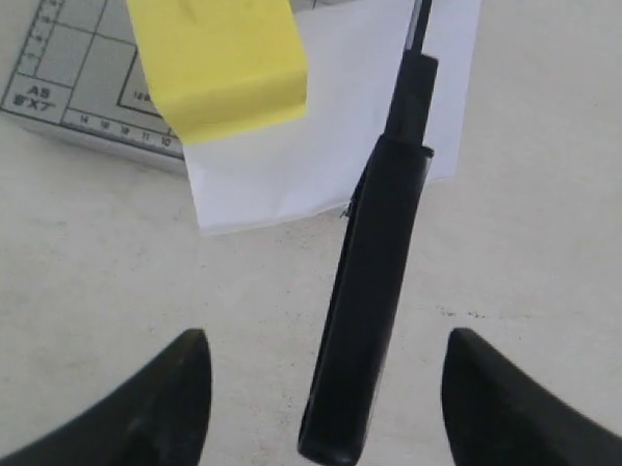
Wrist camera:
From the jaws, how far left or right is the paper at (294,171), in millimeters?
16 to the left
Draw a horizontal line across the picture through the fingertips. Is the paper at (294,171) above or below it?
above
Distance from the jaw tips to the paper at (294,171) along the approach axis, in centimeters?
14.9
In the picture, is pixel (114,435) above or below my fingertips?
below
